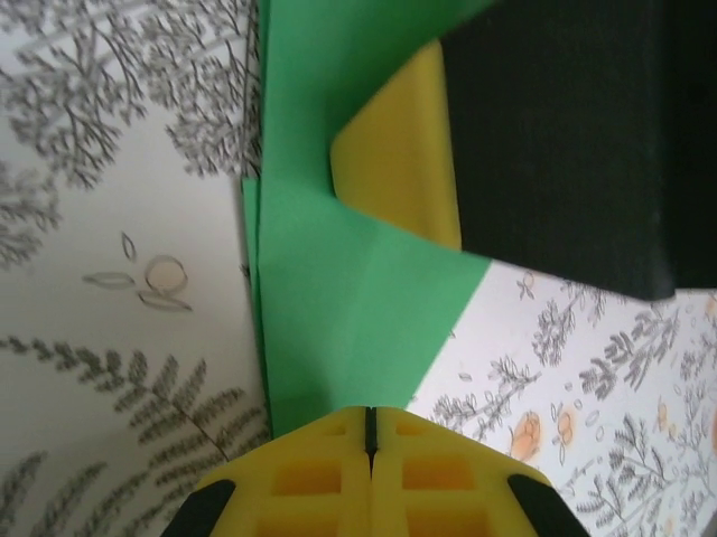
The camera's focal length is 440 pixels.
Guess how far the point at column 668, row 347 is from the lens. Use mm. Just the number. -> 233
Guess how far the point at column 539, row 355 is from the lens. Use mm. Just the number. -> 161
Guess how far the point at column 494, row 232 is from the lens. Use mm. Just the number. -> 73
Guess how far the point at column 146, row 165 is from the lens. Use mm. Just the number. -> 82
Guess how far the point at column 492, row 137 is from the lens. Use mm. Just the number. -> 71
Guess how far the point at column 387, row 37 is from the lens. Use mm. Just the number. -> 113
